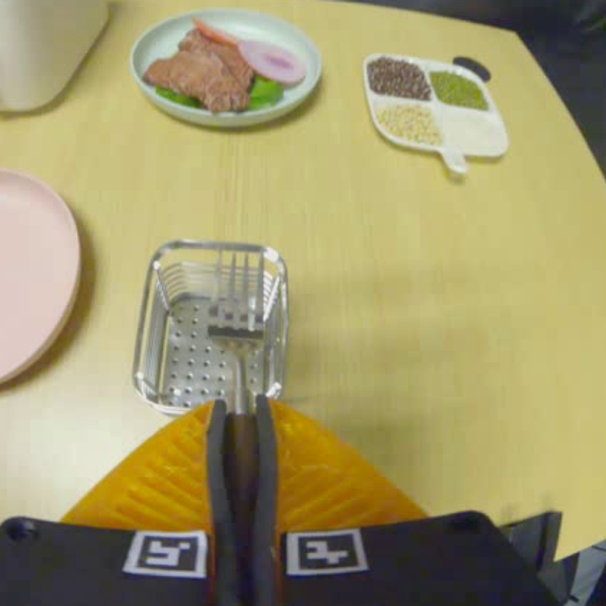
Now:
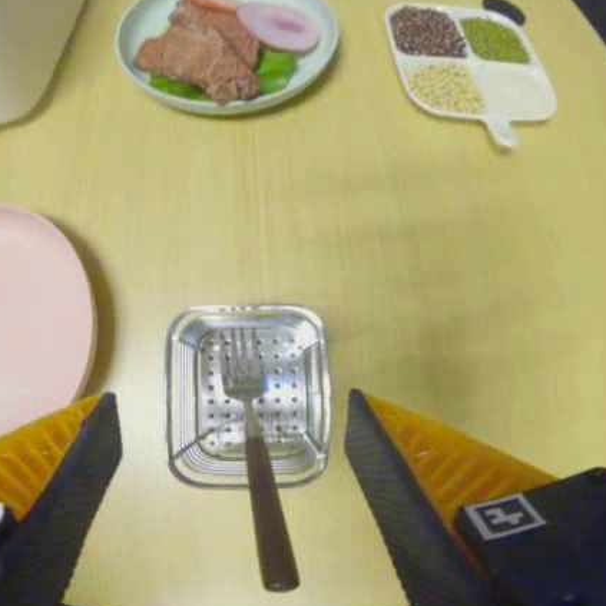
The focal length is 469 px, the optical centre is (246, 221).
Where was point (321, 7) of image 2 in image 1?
[309, 50]
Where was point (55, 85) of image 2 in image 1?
[71, 87]
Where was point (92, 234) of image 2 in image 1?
[86, 210]
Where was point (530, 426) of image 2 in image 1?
[481, 428]
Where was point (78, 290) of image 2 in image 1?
[68, 253]
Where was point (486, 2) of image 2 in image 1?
[456, 59]
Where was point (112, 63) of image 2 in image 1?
[125, 74]
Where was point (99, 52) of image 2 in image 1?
[114, 64]
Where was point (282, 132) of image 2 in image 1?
[264, 146]
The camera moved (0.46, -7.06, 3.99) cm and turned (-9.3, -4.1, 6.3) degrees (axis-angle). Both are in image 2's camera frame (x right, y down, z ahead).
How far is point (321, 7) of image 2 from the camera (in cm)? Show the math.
Same point in image 1: (309, 50)
Lens distortion: too large to triangulate
Estimated depth: about 42.0 cm
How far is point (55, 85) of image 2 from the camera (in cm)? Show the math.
Same point in image 1: (71, 87)
Lens distortion: too large to triangulate
Estimated depth: about 42.5 cm
